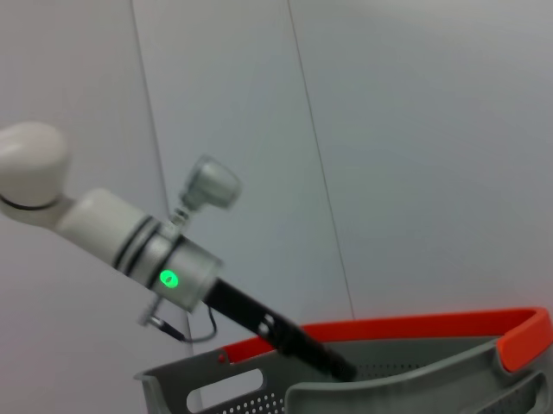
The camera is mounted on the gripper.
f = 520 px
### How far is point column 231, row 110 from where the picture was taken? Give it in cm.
Approx. 82.1 cm.

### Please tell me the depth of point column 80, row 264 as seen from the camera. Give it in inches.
Approx. 34.3 in.

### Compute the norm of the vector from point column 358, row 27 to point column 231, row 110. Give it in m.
Approx. 0.269 m.

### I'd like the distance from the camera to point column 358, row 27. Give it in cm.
Approx. 62.1 cm.

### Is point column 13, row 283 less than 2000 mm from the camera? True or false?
True.

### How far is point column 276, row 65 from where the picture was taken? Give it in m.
Approx. 0.734 m.

